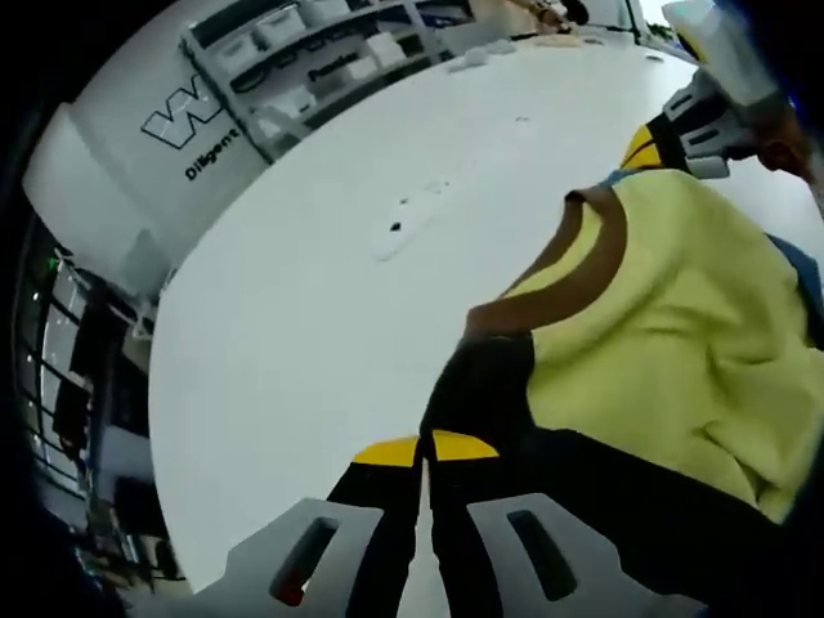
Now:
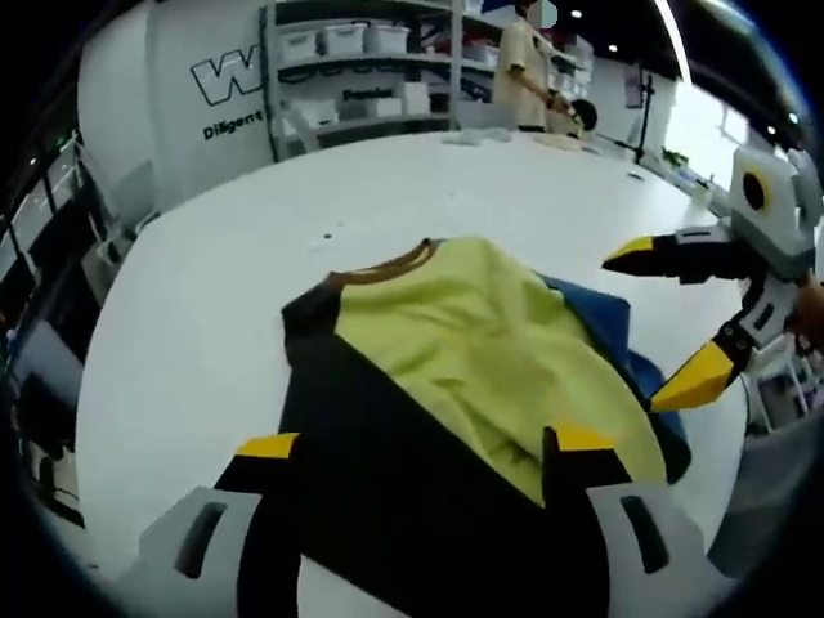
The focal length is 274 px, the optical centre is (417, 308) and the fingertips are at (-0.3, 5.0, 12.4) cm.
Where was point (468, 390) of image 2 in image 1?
[727, 431]
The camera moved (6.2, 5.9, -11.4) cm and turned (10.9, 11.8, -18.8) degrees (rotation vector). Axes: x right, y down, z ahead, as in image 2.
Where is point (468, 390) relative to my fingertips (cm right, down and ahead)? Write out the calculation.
In image 1: (727, 431)
Lens distortion: too large to triangulate
Estimated depth ≈ 18.1 cm
Right of the camera ≈ 3.5 cm
Down from the camera ≈ 5.7 cm
Offset = (right, down, depth) - fingertips = (3.5, 5.7, 18.1) - (-0.3, 5.0, 12.4) = (3.8, 0.7, 5.7) cm
Between the fingers? no
